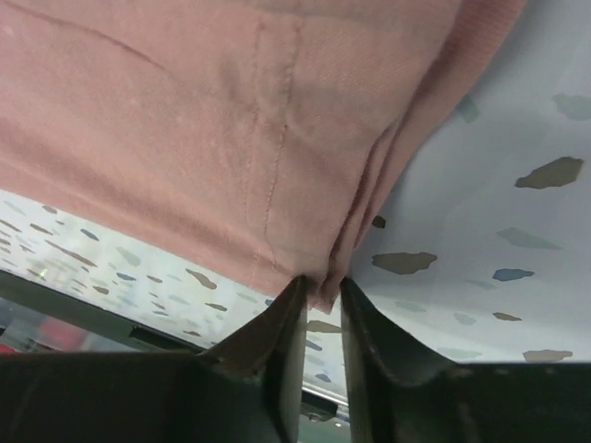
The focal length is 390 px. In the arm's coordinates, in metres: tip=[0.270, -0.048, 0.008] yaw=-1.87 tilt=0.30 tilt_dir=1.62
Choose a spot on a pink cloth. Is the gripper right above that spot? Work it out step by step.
Pink cloth: pixel (235, 130)
Spot straight below the gripper: (322, 285)
Error right in the image: about -0.021 m
Error up in the image: about 0.071 m
Image right, in the arm's axes = (cos(yaw), sin(yaw)) = (cos(-1.87), sin(-1.87)) = (-0.295, -0.956)
Image up, in the arm's axes = (-sin(yaw), cos(yaw)) = (0.956, -0.295)
Move = error right * image right + error up * image up = -0.021 * (-0.295, -0.956) + 0.071 * (0.956, -0.295) = (0.074, -0.001) m
Goal = tip + move = (0.270, -0.048) + (0.074, -0.001) = (0.344, -0.049) m
Distance to move = sqrt(0.074^2 + (-0.001)^2) = 0.074 m
Lined up (within 0.02 m)? 0.074 >= 0.02, so no
